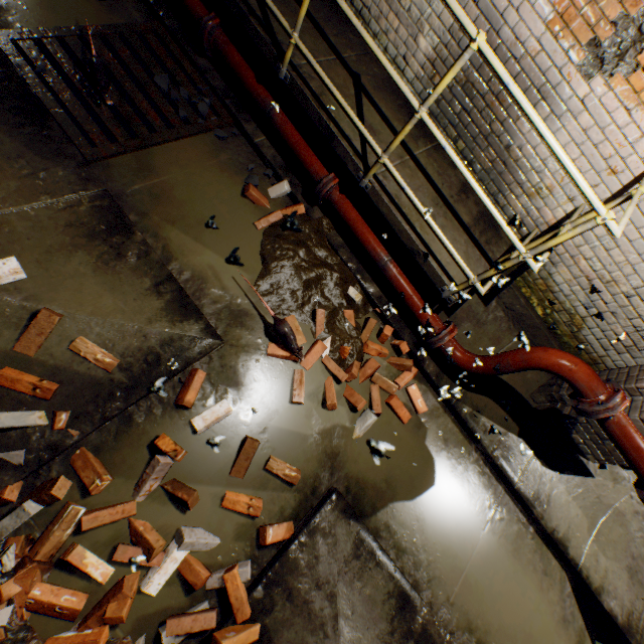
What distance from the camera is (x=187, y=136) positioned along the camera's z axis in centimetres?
340

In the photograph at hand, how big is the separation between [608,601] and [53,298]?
260 inches

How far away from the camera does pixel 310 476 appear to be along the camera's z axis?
2.94 meters

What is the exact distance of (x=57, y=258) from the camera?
243 centimetres

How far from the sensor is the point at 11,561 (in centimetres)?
195

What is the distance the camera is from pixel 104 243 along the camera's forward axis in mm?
2639

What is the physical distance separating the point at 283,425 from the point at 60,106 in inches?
140

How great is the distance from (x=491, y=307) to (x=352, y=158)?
2540 mm

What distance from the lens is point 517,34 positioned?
9.16 ft

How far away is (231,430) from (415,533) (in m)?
2.12

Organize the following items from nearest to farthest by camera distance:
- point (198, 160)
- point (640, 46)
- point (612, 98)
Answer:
point (640, 46), point (612, 98), point (198, 160)

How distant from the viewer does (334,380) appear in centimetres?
332

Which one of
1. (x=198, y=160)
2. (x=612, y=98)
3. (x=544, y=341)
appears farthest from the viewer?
(x=544, y=341)

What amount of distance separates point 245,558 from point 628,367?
4319 millimetres

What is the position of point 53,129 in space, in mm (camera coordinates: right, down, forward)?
(-2287, -1643, 2746)

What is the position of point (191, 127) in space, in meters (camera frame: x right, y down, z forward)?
(-1.39, -2.07, 3.43)

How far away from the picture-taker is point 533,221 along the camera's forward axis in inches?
137

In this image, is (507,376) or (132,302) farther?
(507,376)

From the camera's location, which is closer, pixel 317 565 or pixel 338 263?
pixel 317 565

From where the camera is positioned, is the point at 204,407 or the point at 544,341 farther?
the point at 544,341

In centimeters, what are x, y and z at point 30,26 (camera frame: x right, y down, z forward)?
(-276, -280, 305)

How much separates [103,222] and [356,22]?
2491mm

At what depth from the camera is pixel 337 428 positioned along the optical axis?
125 inches
